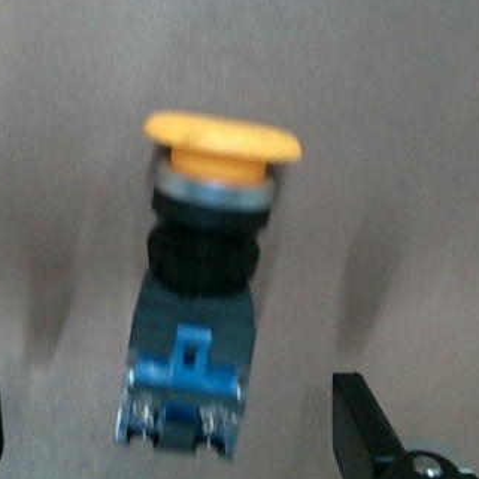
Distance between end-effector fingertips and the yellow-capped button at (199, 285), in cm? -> Around 4.4 cm to the yellow-capped button at (199, 285).
